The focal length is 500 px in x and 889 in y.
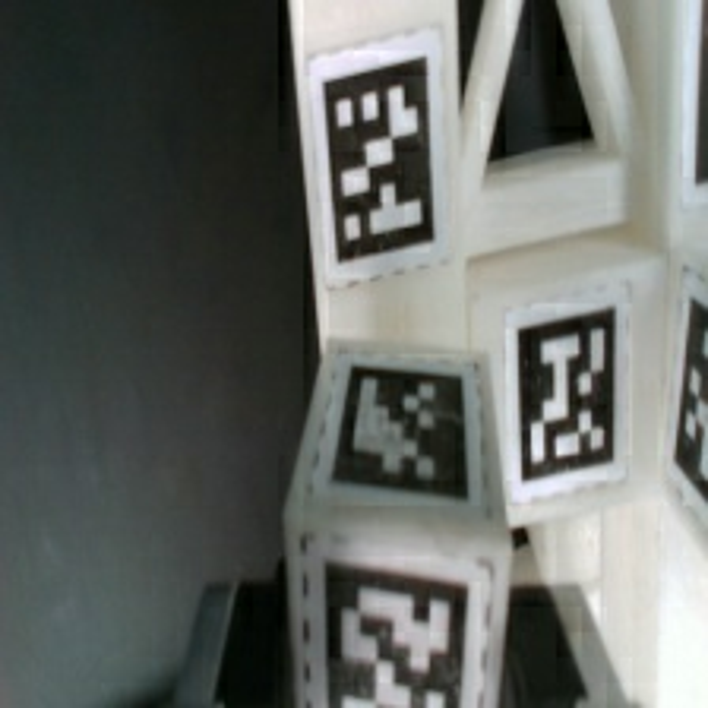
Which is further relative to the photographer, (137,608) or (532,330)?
(137,608)

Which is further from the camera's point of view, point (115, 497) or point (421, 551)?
point (115, 497)

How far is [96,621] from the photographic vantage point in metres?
0.23

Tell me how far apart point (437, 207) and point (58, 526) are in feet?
0.68

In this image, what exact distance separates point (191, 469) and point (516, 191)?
0.536 feet

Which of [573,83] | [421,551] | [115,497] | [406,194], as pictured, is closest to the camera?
[421,551]

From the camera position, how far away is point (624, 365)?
0.356 feet

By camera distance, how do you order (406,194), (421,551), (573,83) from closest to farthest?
(421,551), (406,194), (573,83)

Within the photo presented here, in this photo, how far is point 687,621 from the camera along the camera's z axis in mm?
121

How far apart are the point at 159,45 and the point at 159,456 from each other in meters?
0.10

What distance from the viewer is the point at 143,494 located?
0.22 metres

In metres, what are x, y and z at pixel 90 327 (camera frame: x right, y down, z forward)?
(-0.113, -0.005, 0.211)

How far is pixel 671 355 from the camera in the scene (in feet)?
0.35

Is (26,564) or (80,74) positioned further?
(26,564)

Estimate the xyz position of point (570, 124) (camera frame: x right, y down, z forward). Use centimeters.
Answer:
(8.2, -4.9, 19.5)

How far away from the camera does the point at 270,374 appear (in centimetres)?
21.3

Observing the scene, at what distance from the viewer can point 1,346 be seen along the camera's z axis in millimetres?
212

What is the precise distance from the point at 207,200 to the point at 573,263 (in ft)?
0.47

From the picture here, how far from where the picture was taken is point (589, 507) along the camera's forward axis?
0.11 m

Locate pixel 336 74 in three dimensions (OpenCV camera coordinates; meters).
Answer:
(-0.004, -0.030, 0.097)

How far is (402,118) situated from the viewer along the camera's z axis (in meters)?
0.10

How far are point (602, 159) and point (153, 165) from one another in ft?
0.53

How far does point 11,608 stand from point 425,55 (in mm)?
245
